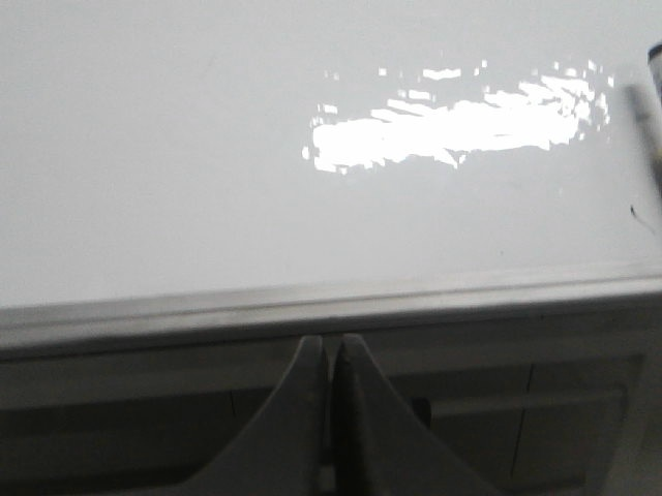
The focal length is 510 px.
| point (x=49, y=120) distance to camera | 11 inches |
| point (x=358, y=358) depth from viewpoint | 4 inches |
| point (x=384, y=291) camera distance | 10 inches |
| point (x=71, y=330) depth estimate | 10 inches |
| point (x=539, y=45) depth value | 12 inches |
